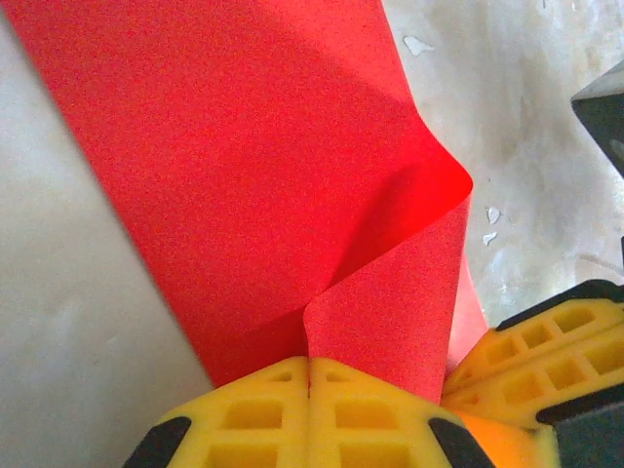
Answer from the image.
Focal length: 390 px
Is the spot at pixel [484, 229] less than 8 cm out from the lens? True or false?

False.

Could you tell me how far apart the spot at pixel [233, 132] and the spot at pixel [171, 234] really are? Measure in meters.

I get 0.028 m.

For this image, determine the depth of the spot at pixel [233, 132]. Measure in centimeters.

Approximately 8.8 cm.

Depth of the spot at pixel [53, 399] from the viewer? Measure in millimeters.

I'd say 67 mm.

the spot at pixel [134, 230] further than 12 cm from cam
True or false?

False.

